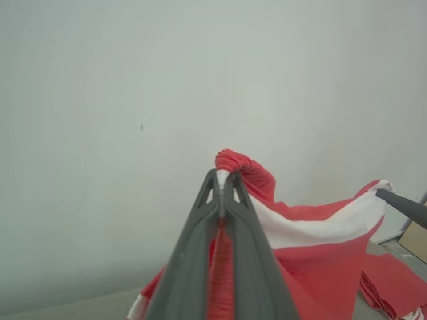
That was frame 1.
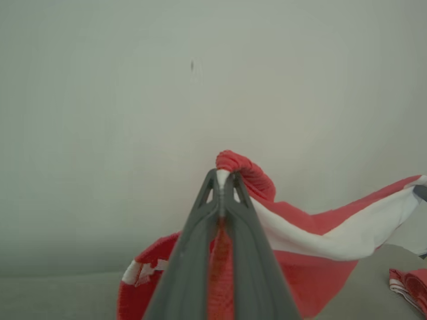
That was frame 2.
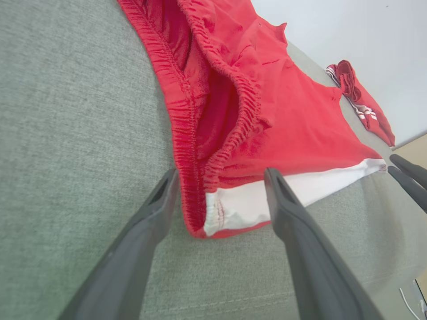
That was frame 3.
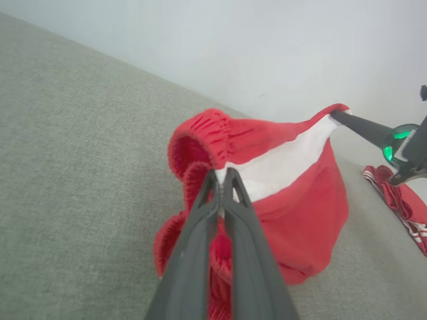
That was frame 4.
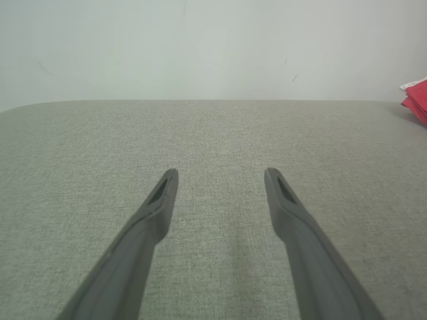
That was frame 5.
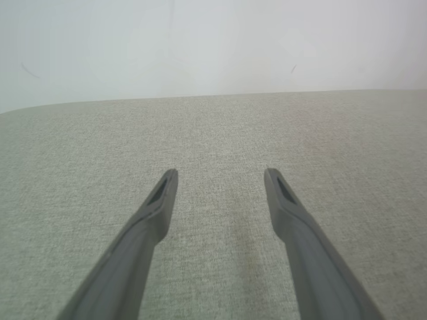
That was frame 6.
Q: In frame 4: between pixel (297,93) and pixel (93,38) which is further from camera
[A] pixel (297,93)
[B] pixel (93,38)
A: A
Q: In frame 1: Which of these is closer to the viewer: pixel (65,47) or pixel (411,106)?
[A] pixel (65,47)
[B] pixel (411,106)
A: A
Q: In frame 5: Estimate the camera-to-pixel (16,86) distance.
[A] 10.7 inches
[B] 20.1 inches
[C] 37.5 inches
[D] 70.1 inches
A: B
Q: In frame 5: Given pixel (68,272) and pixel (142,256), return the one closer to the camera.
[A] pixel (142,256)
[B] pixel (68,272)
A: A
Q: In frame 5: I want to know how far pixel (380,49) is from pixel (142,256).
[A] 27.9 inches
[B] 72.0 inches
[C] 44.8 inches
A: A
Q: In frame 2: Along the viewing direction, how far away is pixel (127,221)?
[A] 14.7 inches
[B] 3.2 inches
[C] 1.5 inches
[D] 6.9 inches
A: A
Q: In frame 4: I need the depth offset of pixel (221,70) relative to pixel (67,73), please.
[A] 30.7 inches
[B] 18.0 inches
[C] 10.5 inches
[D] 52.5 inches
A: C
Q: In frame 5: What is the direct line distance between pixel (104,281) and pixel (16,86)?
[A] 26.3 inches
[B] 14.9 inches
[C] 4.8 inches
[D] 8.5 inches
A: A
